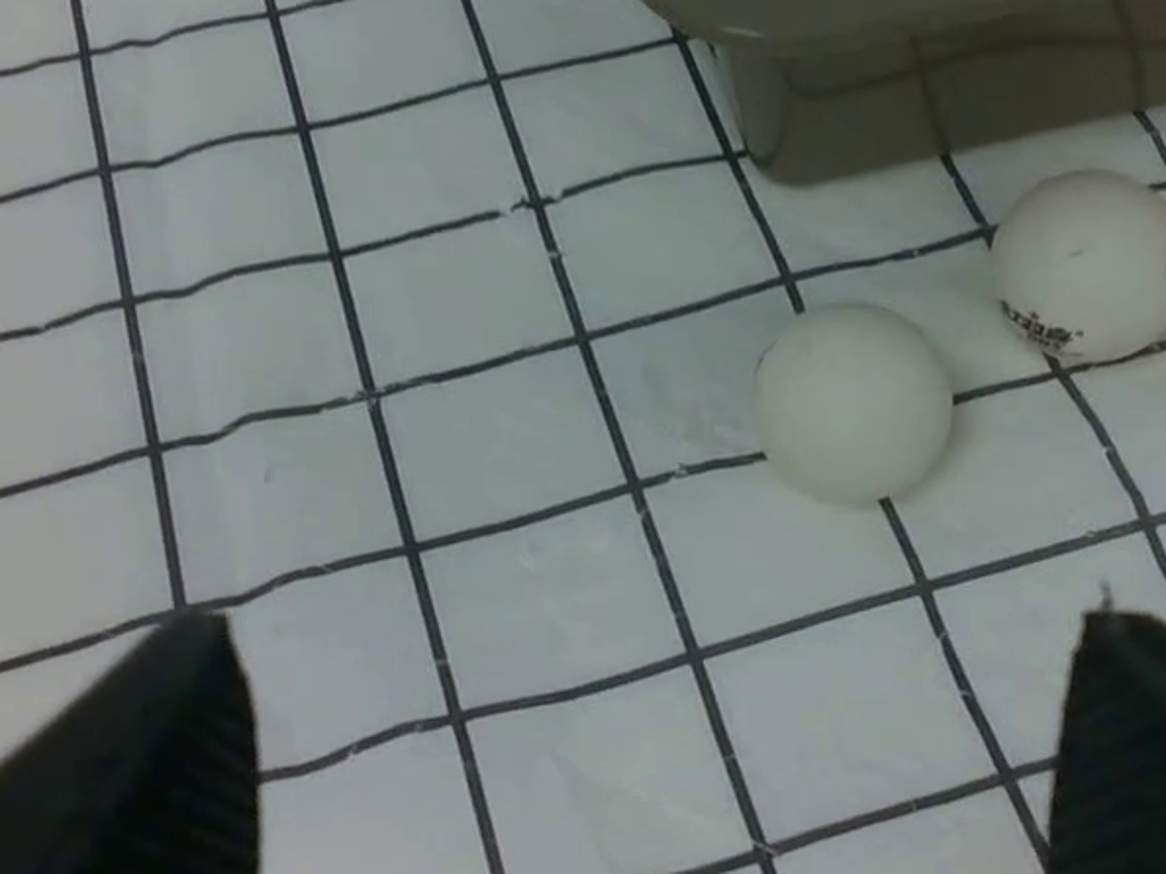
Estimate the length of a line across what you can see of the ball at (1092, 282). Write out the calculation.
Actual size ~ 3.9 cm
Opposite edges: (1092, 171), (1092, 361)
Apparent size = 361 - 171 = 190 px
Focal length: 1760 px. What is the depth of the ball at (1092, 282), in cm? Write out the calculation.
Distance from the camera = focal length * actual size / apparent size = 1760 * 3.9 / 190 = 36.1 cm
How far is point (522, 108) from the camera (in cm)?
43.3
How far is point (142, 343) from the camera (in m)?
0.397
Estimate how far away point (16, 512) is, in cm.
37.3
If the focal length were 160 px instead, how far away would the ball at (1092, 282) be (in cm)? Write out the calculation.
Distance from the camera = focal length * actual size / apparent size = 160 * 3.9 / 190 = 3.3 cm
